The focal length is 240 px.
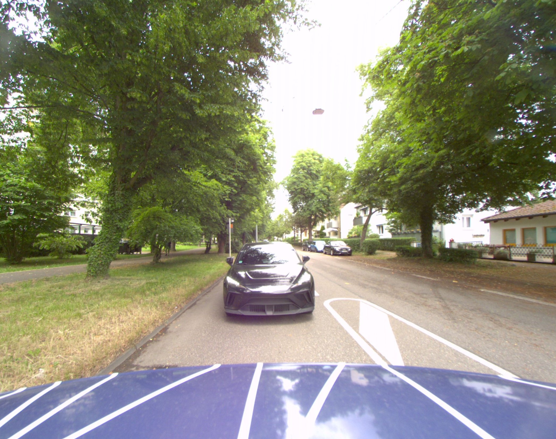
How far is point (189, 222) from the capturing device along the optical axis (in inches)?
424

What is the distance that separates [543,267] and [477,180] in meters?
5.36

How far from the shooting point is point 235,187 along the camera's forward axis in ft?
57.2

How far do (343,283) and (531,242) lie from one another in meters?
15.9

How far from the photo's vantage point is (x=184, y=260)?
16610 mm

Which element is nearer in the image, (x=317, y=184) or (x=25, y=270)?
(x=25, y=270)

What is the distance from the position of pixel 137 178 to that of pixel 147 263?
1045cm

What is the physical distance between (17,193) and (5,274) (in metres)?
4.81

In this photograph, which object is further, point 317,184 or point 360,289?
point 317,184

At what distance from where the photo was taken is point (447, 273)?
11453 millimetres

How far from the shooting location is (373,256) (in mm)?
21298

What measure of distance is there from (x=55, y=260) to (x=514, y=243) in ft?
103

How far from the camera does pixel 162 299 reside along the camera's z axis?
18.6 feet

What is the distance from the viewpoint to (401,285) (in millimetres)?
8510

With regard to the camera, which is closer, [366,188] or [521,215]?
[366,188]

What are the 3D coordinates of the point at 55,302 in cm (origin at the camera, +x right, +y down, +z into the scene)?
(-517, 191, 509)

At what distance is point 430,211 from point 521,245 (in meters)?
7.78

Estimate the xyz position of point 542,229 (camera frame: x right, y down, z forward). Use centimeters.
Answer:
(1600, 71, 1601)

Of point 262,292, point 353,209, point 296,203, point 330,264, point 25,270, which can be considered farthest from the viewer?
point 353,209

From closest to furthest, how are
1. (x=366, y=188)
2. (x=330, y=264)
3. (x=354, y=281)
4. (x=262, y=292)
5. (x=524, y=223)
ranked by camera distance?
(x=262, y=292), (x=354, y=281), (x=366, y=188), (x=330, y=264), (x=524, y=223)

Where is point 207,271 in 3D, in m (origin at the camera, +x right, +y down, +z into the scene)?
(-3.51, 2.54, 11.44)

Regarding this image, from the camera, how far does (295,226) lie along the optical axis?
57.6 m

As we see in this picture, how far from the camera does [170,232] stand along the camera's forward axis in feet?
33.2
